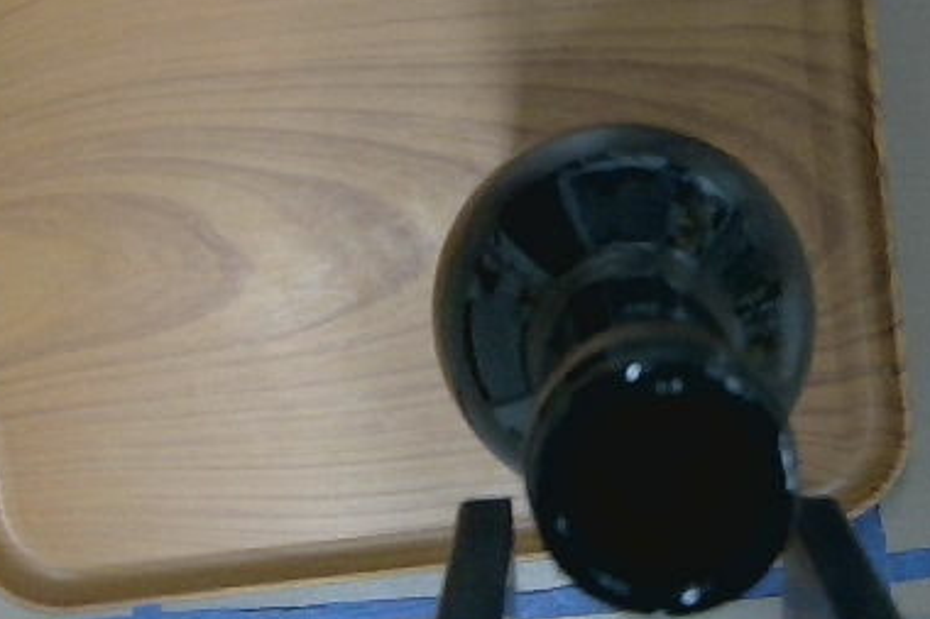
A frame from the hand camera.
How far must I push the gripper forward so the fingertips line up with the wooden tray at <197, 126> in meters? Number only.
0.209

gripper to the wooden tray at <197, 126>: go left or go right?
left

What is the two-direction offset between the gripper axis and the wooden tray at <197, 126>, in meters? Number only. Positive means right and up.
(-0.129, 0.047)

